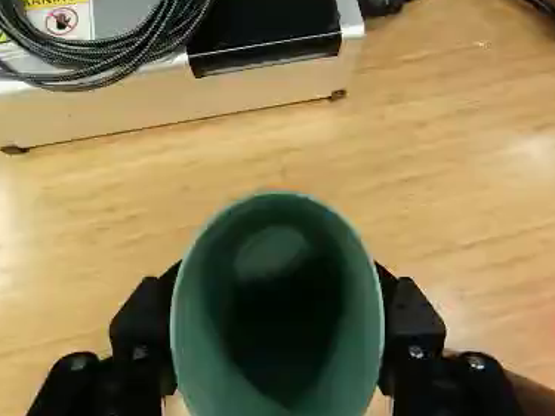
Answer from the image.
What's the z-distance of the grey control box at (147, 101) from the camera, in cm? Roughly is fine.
31
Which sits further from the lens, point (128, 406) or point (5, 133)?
point (5, 133)
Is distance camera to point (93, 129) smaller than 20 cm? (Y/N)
N.
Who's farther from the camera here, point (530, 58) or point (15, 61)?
point (530, 58)
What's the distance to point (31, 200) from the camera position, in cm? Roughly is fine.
35
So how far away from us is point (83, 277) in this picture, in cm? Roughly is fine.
34
